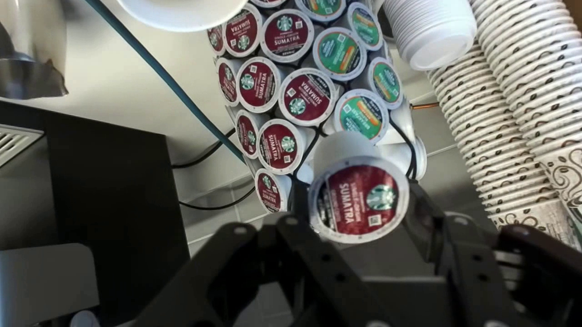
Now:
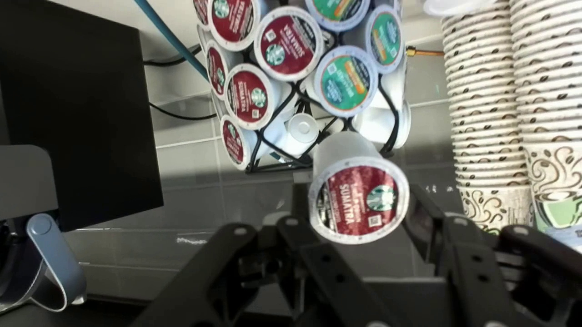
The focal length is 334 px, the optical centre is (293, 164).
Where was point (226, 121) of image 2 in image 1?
[261, 175]
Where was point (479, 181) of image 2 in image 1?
[508, 204]
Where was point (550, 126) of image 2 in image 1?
[554, 134]
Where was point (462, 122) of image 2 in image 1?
[473, 154]
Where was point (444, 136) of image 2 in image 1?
[462, 178]
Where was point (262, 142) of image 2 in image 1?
[296, 184]
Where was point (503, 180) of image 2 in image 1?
[530, 198]
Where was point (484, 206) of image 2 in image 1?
hidden
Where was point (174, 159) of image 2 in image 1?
hidden
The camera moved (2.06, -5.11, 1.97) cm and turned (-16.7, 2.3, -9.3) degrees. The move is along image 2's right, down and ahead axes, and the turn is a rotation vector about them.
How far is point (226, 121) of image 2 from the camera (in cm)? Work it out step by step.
In image 1: (261, 175)
Lens distortion: small
With the camera's turn undone = (261, 175) rotated by (16.7, -2.3, 9.3) degrees = (253, 69)
Shift in y = 69 - 121 = -52 px
Pixels from centre = 69 - 164 = -95 px
Depth = (focal length * move down - pixels from centre * move ahead) / shift = (334 * (-5.11) - (-95) * 1.97) / (-52) = (-1706.74 - (-187.15)) / (-52) = -1519.59 / (-52) = 29.2 cm
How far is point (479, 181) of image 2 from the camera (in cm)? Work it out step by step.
In image 1: (508, 204)
Lens distortion: small
With the camera's turn undone = (508, 204) rotated by (16.7, -2.3, 9.3) degrees = (487, 139)
Shift in y = 139 - 181 = -42 px
Pixels from centre = 139 - 164 = -25 px
Depth = (focal length * move down - pixels from centre * move ahead) / shift = (334 * (-5.11) - (-25) * 1.97) / (-42) = (-1706.74 - (-49.25)) / (-42) = -1657.49 / (-42) = 39.5 cm
